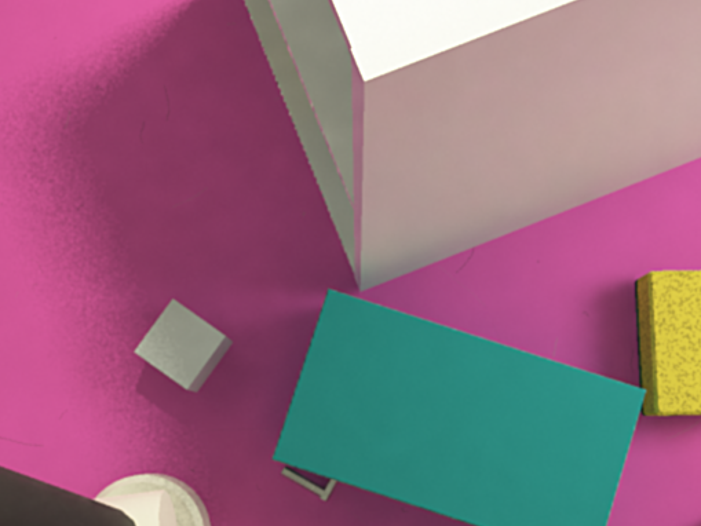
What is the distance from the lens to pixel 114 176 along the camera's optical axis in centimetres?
69.4

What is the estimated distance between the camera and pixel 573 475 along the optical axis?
0.587 metres

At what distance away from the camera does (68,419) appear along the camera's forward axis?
668mm

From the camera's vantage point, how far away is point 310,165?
2.275ft

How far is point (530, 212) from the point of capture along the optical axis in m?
0.636

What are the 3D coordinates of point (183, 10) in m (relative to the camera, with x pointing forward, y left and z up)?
(0.712, 0.111, 0.167)

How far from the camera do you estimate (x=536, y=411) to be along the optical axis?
593 mm

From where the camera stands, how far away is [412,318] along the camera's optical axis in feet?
1.974

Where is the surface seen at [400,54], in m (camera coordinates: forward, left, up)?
(0.282, -0.013, 0.055)

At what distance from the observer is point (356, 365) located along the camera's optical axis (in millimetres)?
598

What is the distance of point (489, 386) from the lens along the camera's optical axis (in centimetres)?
59.5
